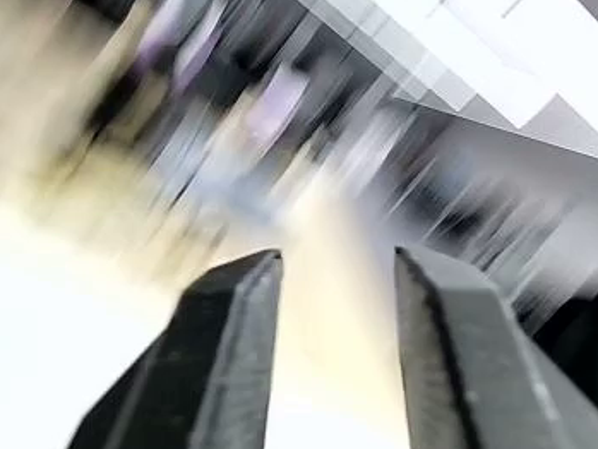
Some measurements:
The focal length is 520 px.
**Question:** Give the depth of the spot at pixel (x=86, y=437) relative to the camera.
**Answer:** about 62mm

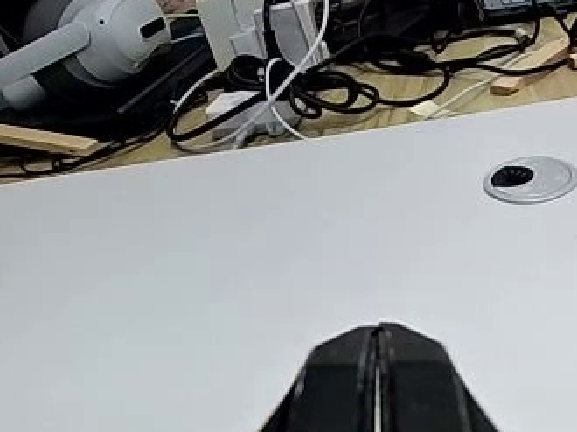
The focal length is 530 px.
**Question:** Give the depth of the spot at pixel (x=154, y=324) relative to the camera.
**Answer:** about 292mm

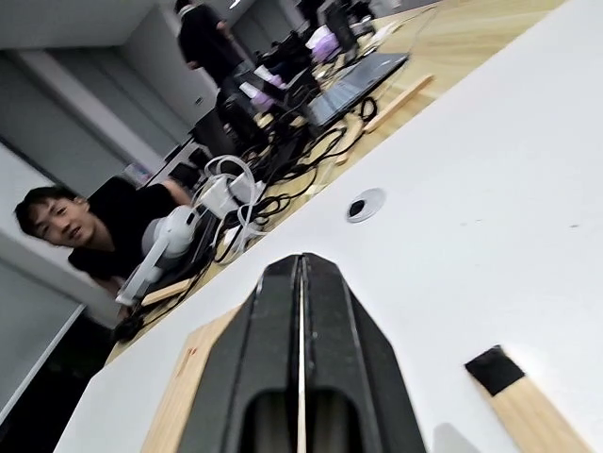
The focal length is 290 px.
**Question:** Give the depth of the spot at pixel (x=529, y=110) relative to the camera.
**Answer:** about 264mm

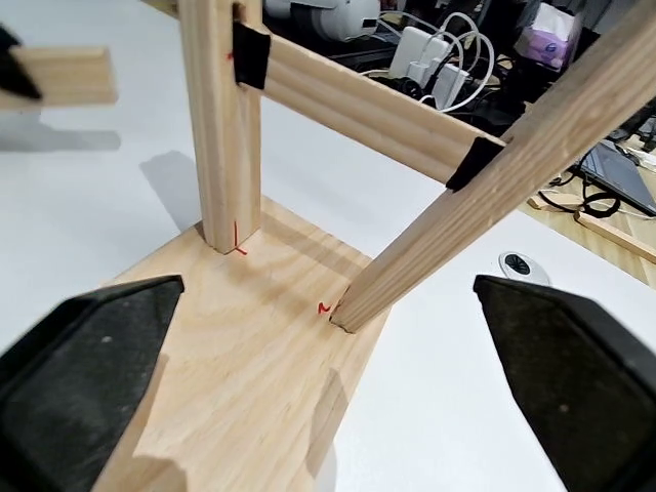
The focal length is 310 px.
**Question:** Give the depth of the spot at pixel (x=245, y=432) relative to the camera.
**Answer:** about 131mm

